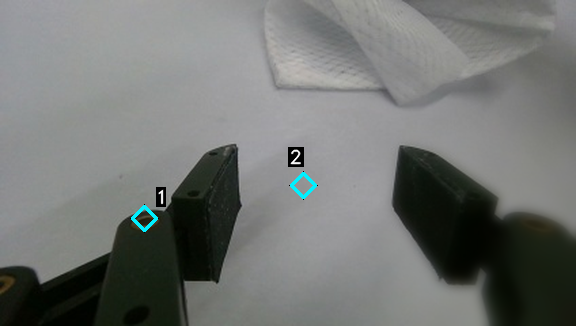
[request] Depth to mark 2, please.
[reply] 15.3cm
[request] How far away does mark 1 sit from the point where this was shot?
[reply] 7.0cm
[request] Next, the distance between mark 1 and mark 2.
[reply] 9.3cm
